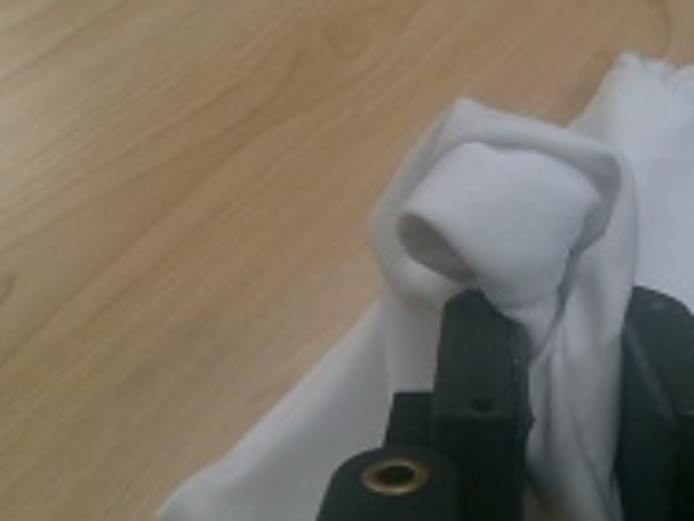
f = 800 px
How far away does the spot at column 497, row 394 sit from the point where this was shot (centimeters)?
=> The camera is 8.0 centimeters from the spot at column 497, row 394.
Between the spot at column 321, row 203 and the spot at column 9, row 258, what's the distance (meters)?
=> It's about 0.068 meters.
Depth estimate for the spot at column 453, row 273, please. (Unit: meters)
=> 0.109 meters, roughly.
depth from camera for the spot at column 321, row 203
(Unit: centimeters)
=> 19.5 centimeters, roughly.
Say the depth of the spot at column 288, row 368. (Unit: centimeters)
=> Approximately 17.0 centimeters.
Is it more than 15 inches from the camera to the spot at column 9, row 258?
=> No.
